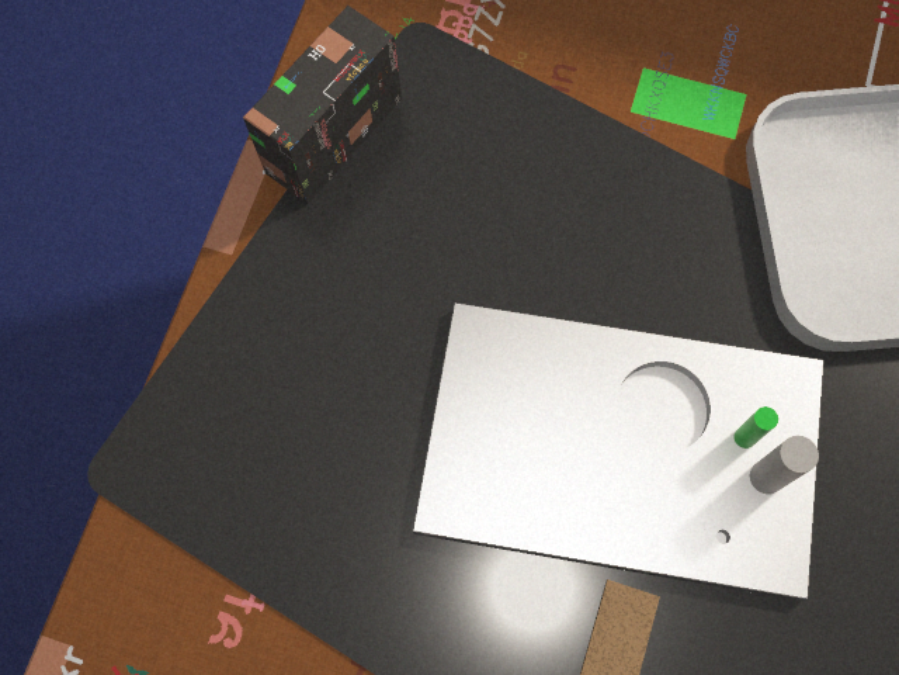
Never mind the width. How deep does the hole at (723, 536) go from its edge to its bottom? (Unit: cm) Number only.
1

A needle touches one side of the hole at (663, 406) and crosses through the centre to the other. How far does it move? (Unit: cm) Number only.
5

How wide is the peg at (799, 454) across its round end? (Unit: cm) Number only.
2

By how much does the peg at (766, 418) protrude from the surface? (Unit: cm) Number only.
4

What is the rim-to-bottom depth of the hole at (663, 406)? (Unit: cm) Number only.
1

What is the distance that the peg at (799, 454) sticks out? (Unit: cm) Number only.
6

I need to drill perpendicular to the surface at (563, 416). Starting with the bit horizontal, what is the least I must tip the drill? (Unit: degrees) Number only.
90

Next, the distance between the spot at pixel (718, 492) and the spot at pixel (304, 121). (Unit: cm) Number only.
30

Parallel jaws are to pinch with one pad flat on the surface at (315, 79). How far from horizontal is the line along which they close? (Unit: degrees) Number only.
90

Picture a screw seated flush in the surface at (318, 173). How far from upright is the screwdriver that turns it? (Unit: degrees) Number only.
90

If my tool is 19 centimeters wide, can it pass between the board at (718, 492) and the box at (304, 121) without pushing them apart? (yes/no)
No.

